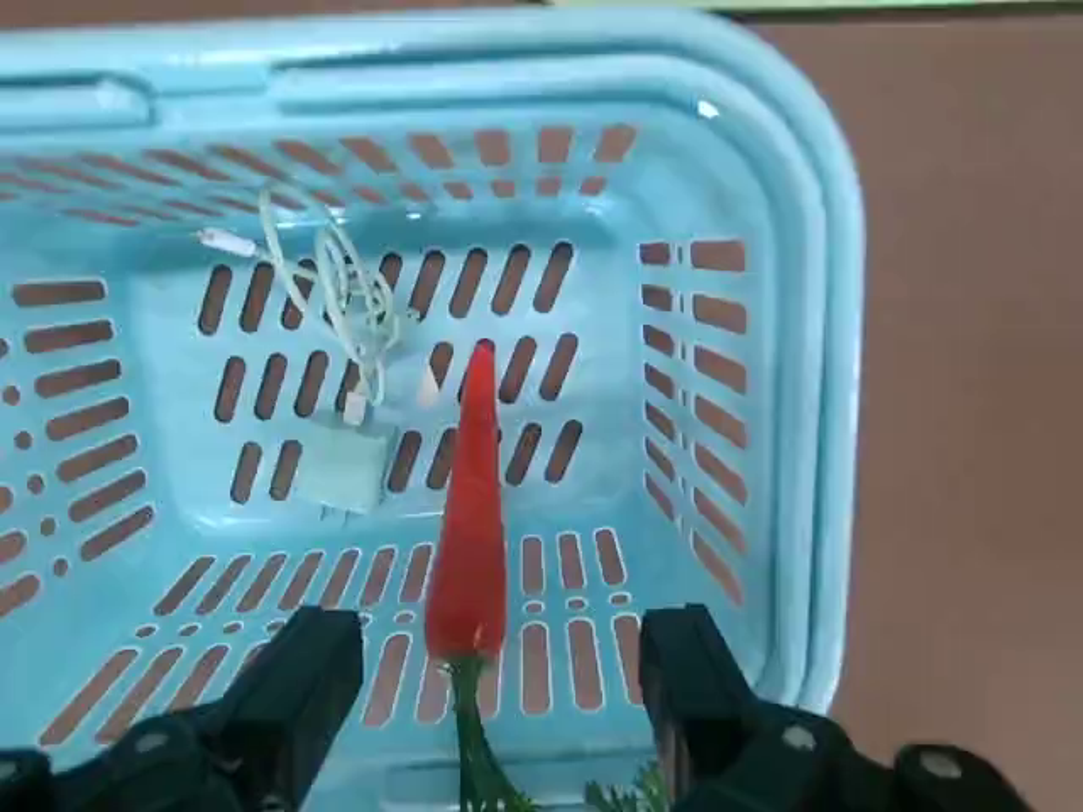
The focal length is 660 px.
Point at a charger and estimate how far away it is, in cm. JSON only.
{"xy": [346, 472], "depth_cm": 33.7}
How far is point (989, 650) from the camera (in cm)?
39.9
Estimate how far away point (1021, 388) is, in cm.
35.9
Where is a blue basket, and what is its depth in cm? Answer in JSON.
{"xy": [814, 339], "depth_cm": 17.4}
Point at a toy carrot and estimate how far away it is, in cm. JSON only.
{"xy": [469, 525], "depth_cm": 27.7}
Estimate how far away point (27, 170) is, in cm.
19.2
